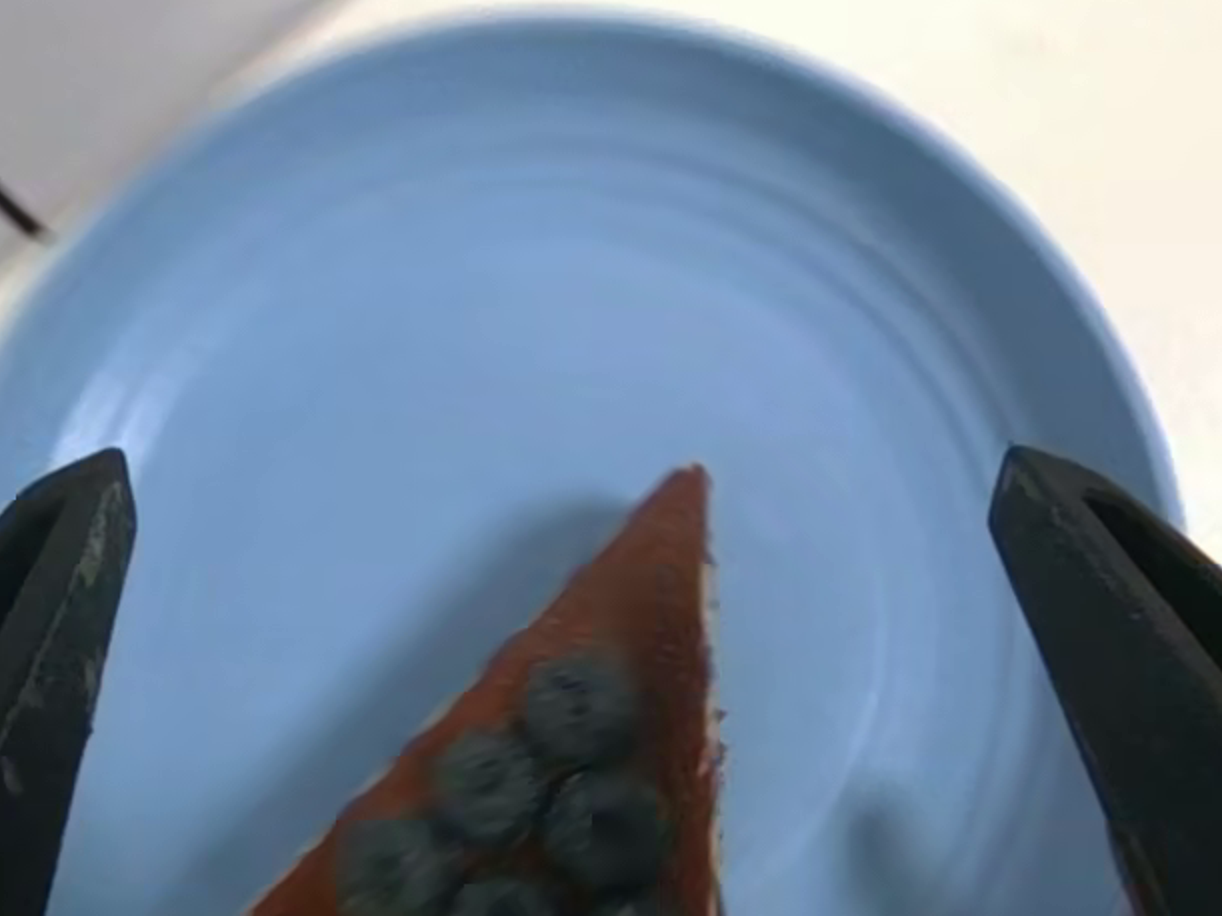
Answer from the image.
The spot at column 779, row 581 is 0.0 cm above the table.
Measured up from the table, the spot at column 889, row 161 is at 1.9 cm.
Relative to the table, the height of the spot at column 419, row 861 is 4.7 cm.
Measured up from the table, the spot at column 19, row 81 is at 3.6 cm.
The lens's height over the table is 23.1 cm.
